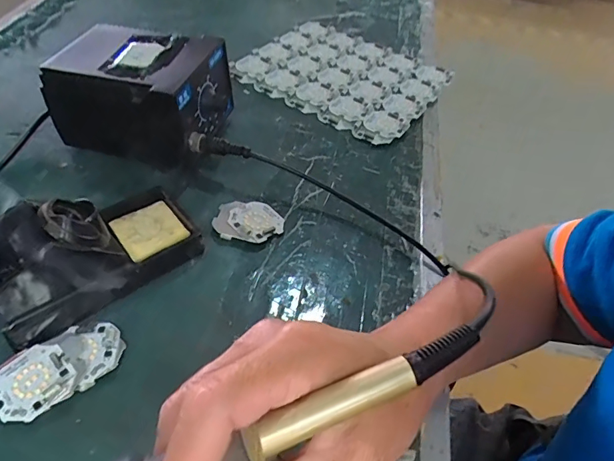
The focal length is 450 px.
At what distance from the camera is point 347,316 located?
1.176ft

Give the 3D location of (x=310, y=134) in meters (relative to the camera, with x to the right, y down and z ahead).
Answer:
(0.004, -0.107, 0.501)

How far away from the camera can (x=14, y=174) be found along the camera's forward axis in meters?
0.42

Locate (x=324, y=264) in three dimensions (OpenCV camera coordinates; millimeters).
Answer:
(15, 29, 383)

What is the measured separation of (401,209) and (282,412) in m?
0.31

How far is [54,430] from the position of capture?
27.8cm

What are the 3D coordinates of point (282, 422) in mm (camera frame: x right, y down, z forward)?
(-9, 68, 157)

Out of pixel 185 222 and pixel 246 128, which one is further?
pixel 246 128

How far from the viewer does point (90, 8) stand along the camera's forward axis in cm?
65.6

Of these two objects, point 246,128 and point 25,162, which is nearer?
point 25,162

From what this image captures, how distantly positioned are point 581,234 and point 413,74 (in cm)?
36.3

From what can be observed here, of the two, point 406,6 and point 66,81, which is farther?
point 406,6

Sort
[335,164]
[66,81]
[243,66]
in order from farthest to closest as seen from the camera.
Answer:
1. [243,66]
2. [335,164]
3. [66,81]

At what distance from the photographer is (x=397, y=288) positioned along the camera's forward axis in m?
0.38

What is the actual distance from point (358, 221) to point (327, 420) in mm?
278

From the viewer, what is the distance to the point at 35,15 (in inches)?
24.37

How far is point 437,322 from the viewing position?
0.23 meters

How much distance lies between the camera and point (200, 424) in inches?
5.40

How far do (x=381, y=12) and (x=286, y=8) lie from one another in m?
0.16

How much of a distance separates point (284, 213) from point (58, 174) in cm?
21.9

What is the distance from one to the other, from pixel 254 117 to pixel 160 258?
0.732 feet

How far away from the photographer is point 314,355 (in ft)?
0.54

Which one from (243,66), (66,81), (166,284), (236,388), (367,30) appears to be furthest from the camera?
(367,30)
